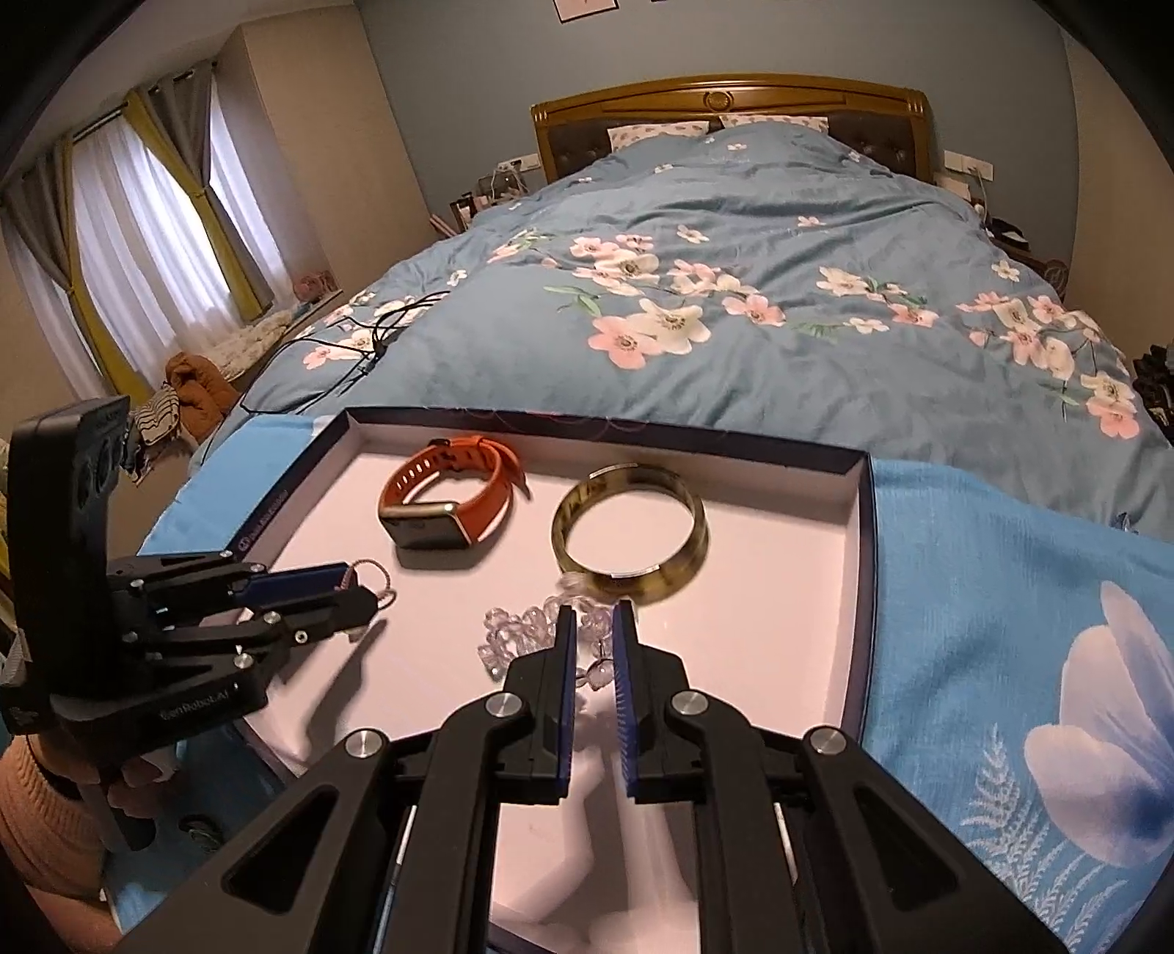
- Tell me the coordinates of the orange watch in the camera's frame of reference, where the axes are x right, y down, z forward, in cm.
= -6.1, 0.7, 18.6
